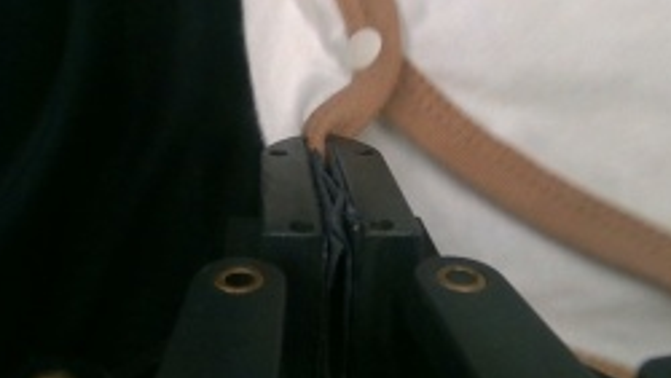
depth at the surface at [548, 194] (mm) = 122
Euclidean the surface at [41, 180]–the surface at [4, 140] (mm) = 18
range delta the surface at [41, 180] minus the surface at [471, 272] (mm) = 73
